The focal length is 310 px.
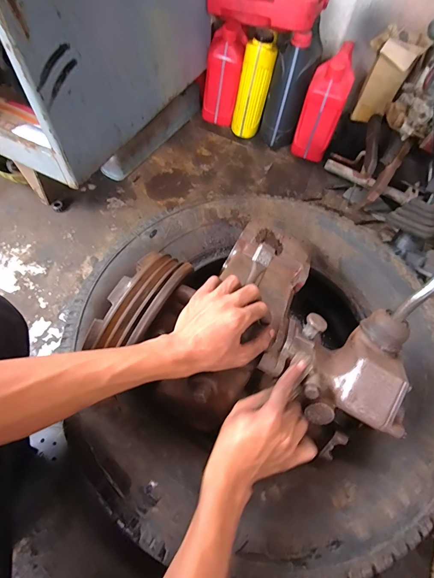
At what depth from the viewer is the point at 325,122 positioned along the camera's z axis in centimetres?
92.1

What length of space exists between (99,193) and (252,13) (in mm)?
621

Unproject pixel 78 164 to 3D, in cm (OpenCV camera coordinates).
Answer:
(-29.7, -26.8, 66.9)

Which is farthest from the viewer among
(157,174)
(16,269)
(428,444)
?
(157,174)

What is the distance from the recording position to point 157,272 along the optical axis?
16.50 inches

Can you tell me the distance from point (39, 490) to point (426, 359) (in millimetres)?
685

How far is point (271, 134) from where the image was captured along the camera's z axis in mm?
1028

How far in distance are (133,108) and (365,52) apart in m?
0.693

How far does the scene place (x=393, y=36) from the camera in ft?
2.650

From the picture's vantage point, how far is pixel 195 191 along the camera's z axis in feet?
3.088

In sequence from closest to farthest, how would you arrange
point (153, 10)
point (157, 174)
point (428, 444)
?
point (428, 444), point (153, 10), point (157, 174)

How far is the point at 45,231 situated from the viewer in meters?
0.839

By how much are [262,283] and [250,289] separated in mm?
108

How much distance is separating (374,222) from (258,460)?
2.695 feet

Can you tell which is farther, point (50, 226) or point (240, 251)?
point (50, 226)

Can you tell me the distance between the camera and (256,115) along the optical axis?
102.1 centimetres

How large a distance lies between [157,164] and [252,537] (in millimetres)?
956

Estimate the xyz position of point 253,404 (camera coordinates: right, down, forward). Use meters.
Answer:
(0.044, 0.140, 0.377)

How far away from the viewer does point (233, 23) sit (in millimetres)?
858

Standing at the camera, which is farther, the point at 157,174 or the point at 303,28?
the point at 157,174

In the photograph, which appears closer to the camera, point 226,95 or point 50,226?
point 50,226

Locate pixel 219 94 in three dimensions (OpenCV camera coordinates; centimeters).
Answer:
(0.9, -62.7, 100.6)

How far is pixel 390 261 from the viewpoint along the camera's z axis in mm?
634
